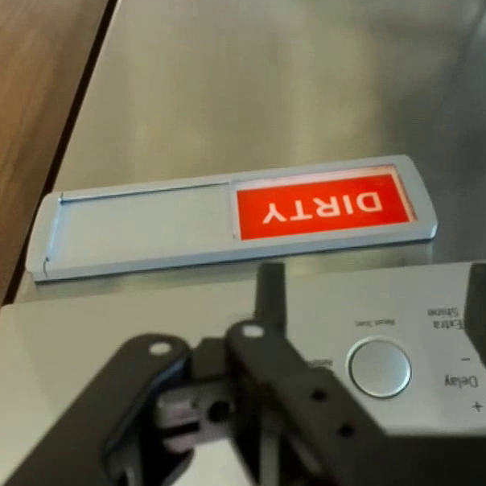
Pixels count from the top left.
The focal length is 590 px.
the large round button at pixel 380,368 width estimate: 2.1 centimetres
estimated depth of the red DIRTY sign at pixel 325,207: 26.7 centimetres
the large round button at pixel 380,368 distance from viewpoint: 20.5 centimetres
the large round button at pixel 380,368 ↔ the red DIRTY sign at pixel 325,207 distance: 8.7 centimetres
